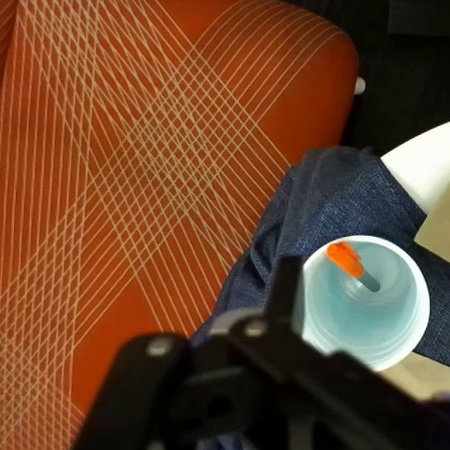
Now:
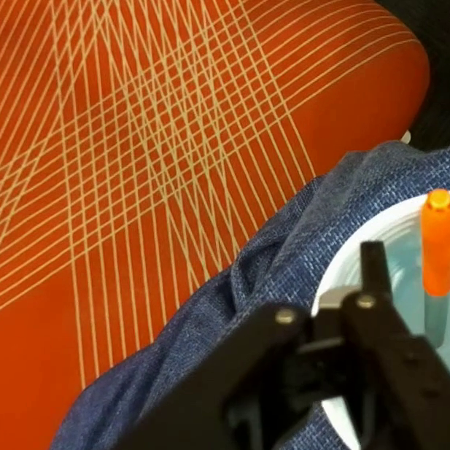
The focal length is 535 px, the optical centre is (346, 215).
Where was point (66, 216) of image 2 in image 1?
[119, 244]
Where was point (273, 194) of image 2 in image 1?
[263, 187]
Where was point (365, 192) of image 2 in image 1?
[314, 210]
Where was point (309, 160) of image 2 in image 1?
[282, 155]
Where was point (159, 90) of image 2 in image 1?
[154, 133]
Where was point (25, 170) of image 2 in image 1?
[77, 218]
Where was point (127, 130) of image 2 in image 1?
[141, 169]
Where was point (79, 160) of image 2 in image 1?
[114, 200]
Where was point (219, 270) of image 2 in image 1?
[242, 252]
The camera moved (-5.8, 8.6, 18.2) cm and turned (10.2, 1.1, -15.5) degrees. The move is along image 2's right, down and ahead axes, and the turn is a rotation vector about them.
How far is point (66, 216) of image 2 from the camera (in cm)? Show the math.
Same point in image 1: (119, 244)
Lens distortion: small
Without the rotation = (119, 244) rotated by (-10.2, -1.1, 15.5) degrees = (91, 275)
Disparity in y = 275 - 216 = 59 px
Pixels from centre = 275 - 215 = 60 px
Depth = (focal length * move down - pixels from centre * move ahead) / disparity = (535 * 8.6 - 60 * 18.2) / 59 = (4601 - 1092) / 59 = 3509 / 59 = 59.5 cm
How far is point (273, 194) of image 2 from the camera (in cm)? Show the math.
Same point in image 1: (263, 187)
Lens distortion: small
Without the rotation = (263, 187) rotated by (-10.2, -1.1, 15.5) degrees = (250, 259)
Disparity in y = 259 - 194 = 65 px
Pixels from centre = 259 - 215 = 44 px
Depth = (focal length * move down - pixels from centre * move ahead) / disparity = (535 * 8.6 - 44 * 18.2) / 65 = (4601 - 800.8) / 65 = 3800.2 / 65 = 58.5 cm
